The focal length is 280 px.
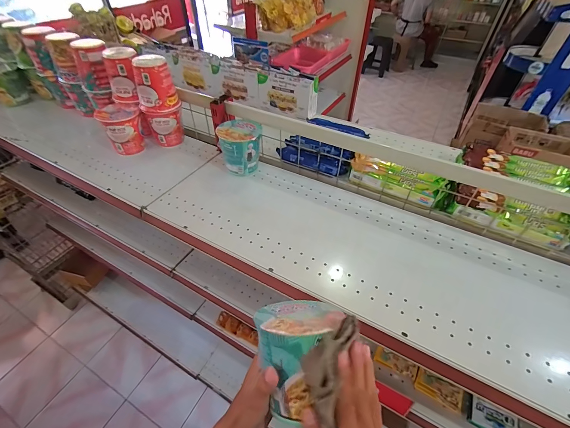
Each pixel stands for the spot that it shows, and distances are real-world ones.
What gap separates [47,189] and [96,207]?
213 millimetres

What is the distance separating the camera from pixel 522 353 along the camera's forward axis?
410 mm

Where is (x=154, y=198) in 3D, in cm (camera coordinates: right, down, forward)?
(-30.3, -3.5, 64.7)

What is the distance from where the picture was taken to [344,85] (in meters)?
2.442

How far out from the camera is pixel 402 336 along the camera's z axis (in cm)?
42.8

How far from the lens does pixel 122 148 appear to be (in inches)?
28.75

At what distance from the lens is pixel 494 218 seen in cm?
55.6

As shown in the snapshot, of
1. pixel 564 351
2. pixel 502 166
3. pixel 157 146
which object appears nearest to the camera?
pixel 564 351

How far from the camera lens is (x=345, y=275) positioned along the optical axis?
503 mm

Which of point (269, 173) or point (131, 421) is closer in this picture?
point (269, 173)

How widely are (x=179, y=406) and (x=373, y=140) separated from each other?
54.94 inches

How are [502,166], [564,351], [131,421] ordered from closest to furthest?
[564,351] → [502,166] → [131,421]

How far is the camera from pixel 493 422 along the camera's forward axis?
532 mm

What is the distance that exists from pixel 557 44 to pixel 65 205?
2.708 meters

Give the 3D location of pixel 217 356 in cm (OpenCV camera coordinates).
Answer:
(-30.4, 63.8, 124.6)

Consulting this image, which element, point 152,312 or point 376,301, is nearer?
point 376,301

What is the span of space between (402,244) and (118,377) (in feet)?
4.819

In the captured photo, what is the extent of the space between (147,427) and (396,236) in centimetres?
138.6

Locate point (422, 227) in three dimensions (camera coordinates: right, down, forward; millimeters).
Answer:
(293, 28, 593)

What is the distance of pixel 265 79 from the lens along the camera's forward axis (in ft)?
2.862

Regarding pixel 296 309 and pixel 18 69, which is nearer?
pixel 296 309

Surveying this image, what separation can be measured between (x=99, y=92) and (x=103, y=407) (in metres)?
1.321

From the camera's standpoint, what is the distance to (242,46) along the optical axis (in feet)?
5.774
